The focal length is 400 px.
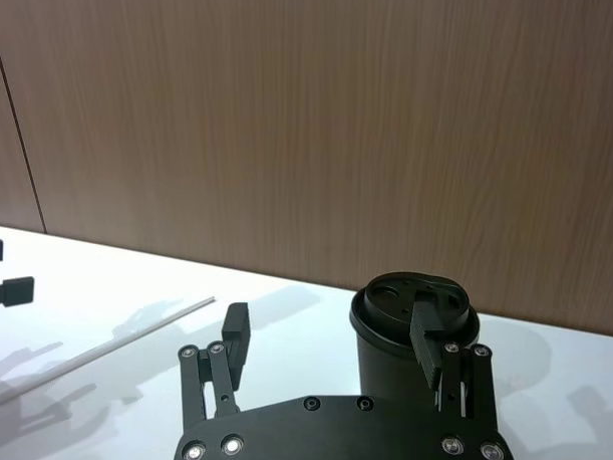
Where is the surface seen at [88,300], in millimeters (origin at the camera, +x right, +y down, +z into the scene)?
(-259, 84, 466)

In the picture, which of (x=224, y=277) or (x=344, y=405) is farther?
(x=224, y=277)

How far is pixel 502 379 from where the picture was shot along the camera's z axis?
0.358m

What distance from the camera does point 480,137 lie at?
0.382 meters

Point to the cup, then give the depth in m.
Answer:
[395, 355], 0.251 m

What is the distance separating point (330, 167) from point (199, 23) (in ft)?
0.693

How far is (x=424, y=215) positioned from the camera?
0.429 m

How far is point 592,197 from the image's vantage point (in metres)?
0.370

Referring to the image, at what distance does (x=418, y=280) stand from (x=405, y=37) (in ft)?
0.758

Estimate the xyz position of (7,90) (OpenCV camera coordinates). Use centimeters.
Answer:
(-41.9, -19.5, 54.6)

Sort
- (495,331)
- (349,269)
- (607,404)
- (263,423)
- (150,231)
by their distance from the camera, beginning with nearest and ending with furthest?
1. (263,423)
2. (607,404)
3. (495,331)
4. (349,269)
5. (150,231)

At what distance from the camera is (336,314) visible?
0.441 metres

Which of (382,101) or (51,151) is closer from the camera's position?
(382,101)

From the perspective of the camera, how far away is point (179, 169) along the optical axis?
1.660ft

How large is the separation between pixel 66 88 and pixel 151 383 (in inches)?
15.89

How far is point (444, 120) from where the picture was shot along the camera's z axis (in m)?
0.386

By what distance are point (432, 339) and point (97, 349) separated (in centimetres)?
35.3

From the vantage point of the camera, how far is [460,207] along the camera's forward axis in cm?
41.4
